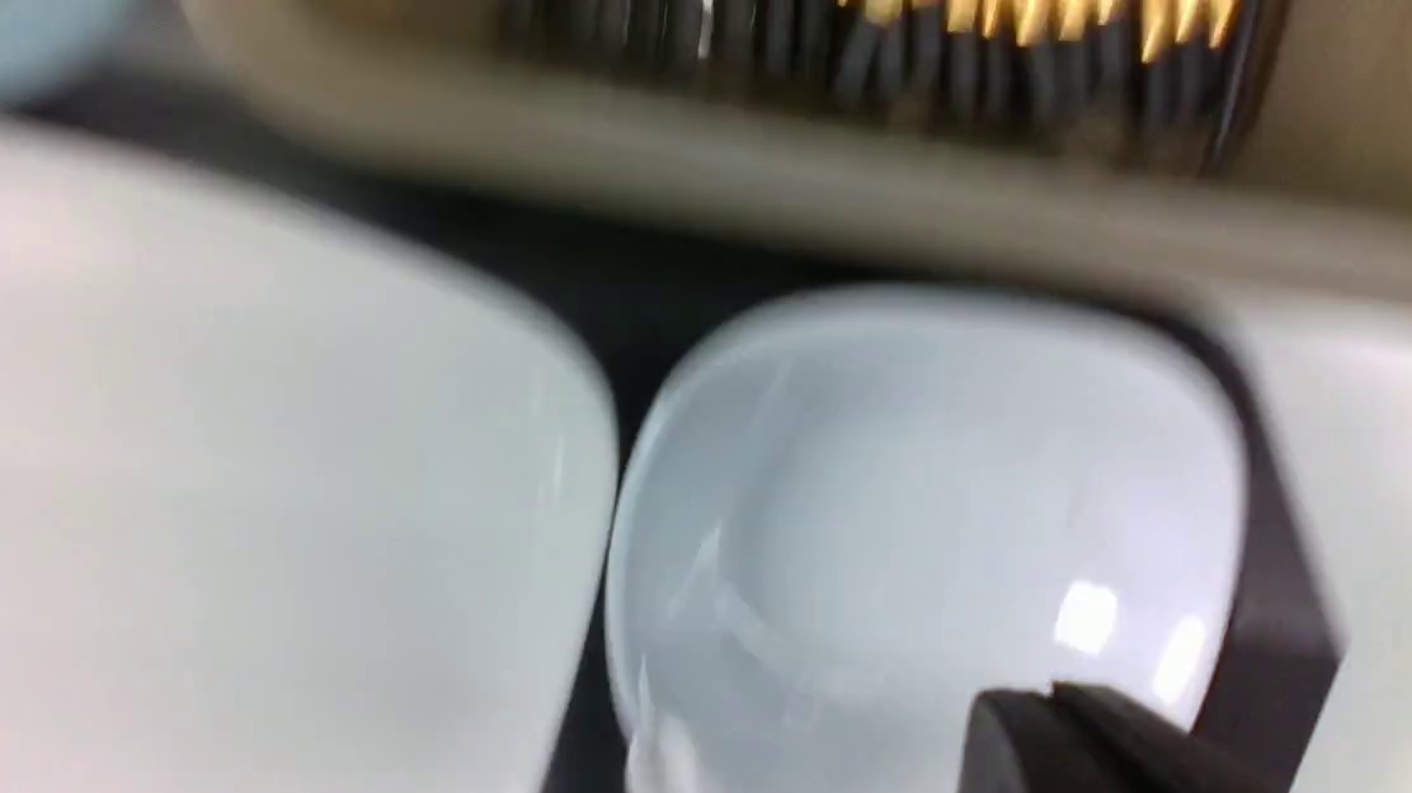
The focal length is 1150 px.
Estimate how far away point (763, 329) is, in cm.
24.5
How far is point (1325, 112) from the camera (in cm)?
23.4
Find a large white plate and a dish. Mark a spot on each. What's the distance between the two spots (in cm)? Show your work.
Large white plate: at (201, 448), depth: about 24.9 cm
Dish: at (946, 458), depth: about 25.3 cm
Difference in the image plane: about 16.2 cm
Depth difference = 25.3 - 24.9 = 0.4 cm
Total distance = sqrt(difference in the image plane^2 + depth difference^2) = sqrt(16.2^2 + 0.4^2) = 16.2 cm
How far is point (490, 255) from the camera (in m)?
0.241
